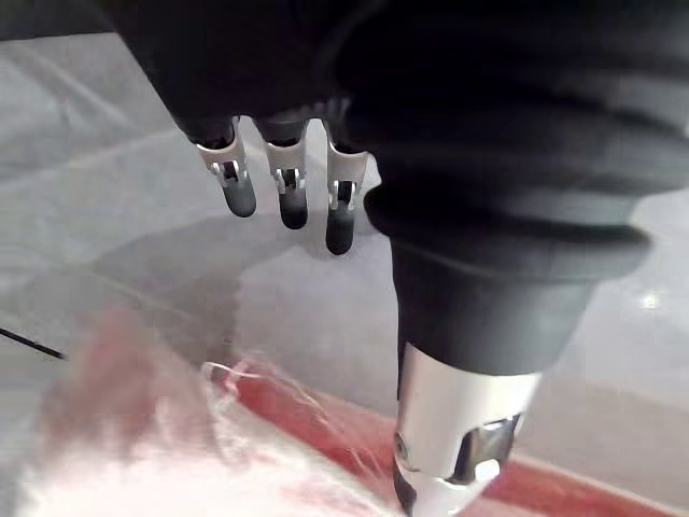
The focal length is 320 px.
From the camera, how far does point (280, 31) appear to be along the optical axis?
5.6 cm

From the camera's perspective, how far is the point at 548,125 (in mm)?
40

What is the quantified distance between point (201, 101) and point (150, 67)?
0.038 ft

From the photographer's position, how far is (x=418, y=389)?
0.209 ft

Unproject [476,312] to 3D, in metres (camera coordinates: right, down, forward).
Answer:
(0.020, 0.008, 0.054)

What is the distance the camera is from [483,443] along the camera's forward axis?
0.211 ft

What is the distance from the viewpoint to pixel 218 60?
0.213 ft

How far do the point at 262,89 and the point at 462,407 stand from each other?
7.5 centimetres

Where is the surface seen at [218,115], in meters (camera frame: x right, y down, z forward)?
(-0.033, -0.037, 0.079)

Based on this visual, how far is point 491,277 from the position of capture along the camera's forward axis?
0.050 m

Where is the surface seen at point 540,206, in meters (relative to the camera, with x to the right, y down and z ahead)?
(0.026, -0.009, 0.046)

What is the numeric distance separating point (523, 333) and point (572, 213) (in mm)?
19

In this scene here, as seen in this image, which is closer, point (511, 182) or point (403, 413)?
point (511, 182)

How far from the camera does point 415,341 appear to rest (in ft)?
0.218

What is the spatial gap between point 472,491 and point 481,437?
0.065ft

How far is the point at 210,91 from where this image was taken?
0.073 meters

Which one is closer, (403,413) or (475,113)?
(475,113)

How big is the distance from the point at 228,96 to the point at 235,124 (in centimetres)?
3.4

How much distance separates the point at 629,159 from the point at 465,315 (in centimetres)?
3.0

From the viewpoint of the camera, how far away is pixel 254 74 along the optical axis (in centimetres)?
6.7

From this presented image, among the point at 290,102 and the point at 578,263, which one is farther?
the point at 290,102
